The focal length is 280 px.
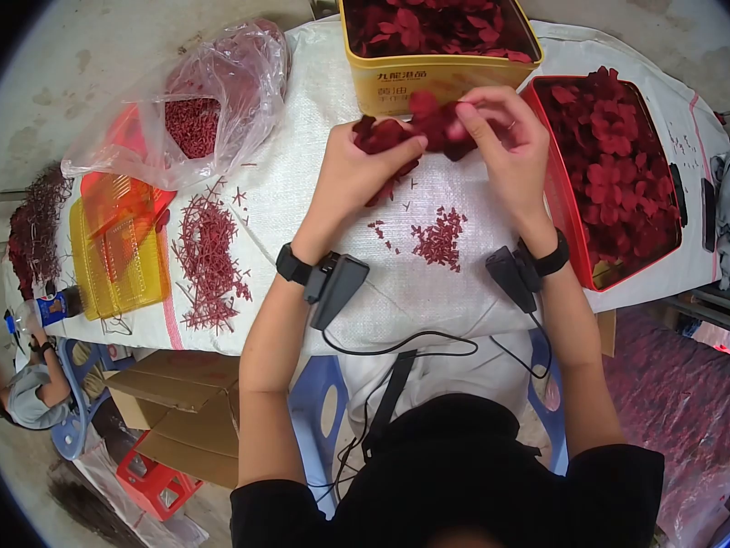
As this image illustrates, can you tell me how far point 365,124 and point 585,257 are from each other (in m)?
0.263

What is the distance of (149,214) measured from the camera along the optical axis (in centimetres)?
31.8

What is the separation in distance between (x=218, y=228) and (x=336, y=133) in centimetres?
19.7

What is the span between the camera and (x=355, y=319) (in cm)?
32.4

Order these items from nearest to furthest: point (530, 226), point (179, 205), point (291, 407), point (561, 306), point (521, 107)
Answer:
point (521, 107) < point (530, 226) < point (561, 306) < point (179, 205) < point (291, 407)

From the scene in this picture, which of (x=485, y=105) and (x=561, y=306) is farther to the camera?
(x=561, y=306)

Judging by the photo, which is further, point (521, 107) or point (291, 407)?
point (291, 407)

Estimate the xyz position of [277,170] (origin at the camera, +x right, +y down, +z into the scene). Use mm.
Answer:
(-105, -123, 309)

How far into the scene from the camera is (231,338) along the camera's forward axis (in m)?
0.344

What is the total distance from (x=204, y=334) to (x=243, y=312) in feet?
0.256

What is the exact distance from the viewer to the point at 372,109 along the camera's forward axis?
268 mm

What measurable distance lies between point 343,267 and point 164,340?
1.111 ft

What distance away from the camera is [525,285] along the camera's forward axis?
24.0 centimetres

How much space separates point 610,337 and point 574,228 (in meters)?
0.543

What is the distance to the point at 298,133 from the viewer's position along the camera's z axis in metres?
0.297

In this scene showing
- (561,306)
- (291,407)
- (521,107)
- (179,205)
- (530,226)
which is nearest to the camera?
(521,107)

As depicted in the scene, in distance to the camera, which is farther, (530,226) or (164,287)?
(164,287)

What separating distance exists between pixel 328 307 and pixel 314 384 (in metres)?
0.248

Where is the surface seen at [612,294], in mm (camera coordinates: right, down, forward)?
(351, 28, 284)

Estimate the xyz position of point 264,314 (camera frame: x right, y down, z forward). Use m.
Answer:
(-0.103, 0.041, 0.272)

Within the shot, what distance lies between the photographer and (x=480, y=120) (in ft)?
0.598

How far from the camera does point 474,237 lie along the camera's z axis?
30.1cm

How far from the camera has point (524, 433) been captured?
950 millimetres
